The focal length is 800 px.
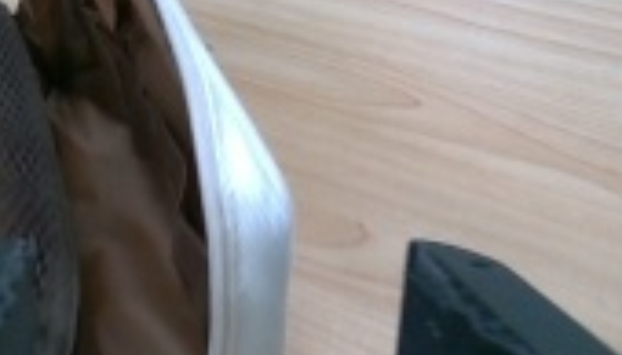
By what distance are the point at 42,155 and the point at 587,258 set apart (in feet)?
0.542

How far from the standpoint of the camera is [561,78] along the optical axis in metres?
0.308

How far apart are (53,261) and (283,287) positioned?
0.078 meters

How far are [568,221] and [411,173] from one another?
0.052 metres

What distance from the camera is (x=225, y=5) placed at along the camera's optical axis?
375mm

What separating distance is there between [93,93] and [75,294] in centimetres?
13.9

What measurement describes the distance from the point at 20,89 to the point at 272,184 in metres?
0.141

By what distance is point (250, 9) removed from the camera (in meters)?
0.370

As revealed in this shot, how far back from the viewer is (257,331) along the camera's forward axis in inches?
6.13

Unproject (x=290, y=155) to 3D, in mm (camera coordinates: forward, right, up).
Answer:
(300, -9, 8)

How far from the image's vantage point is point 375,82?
321mm

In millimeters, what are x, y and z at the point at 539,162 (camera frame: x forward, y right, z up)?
(282, 73, 4)

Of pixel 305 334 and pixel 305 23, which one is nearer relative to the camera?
pixel 305 334

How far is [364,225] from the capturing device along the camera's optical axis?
0.892ft

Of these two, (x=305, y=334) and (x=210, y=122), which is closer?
(x=210, y=122)

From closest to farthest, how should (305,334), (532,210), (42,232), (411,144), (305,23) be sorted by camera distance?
(42,232)
(305,334)
(532,210)
(411,144)
(305,23)

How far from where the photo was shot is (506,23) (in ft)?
1.099

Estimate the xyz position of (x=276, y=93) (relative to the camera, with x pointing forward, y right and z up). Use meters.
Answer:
(0.326, -0.015, 0.033)

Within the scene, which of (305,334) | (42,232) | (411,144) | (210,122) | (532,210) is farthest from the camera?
(411,144)

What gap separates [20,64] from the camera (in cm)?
26.6

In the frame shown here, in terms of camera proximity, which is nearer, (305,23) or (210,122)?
(210,122)

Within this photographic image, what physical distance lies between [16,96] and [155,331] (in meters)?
0.102

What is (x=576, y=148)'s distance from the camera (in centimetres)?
28.4
